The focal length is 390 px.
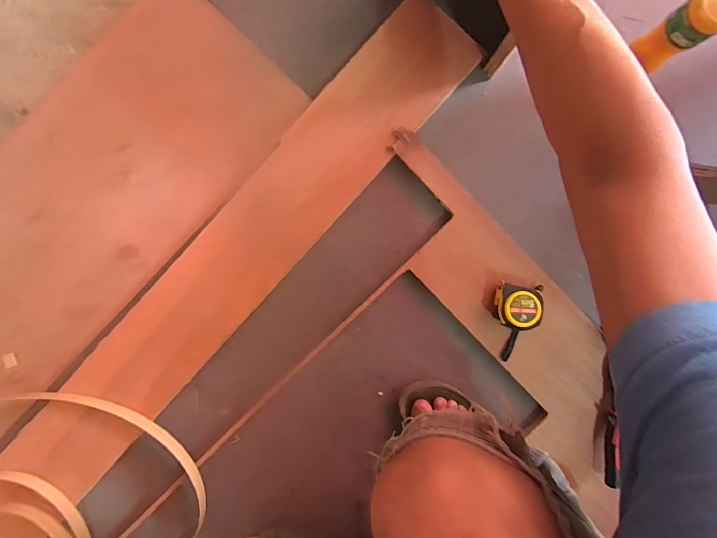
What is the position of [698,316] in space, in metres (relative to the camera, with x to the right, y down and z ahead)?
(0.167, 0.023, 0.190)

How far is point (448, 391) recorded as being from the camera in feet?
1.913

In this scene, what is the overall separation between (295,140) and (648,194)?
45.6cm

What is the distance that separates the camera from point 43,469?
1.944 feet

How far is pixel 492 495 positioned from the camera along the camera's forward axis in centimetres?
20.5

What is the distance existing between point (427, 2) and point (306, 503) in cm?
78.6

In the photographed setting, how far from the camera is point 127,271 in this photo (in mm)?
601

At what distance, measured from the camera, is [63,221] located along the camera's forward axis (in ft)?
1.986

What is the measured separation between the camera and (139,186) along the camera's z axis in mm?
599

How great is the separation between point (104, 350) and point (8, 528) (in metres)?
0.350

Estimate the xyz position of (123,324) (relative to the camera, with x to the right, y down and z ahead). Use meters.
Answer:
(-0.355, 0.084, 0.588)

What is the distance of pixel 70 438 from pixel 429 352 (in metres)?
0.561

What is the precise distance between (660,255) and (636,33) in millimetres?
562

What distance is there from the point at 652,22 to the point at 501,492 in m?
0.709

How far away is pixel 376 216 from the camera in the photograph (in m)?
0.595

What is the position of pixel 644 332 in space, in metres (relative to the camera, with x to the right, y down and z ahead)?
(0.147, 0.033, 0.199)

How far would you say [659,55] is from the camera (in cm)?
55.1

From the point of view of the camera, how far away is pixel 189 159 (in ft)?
1.968
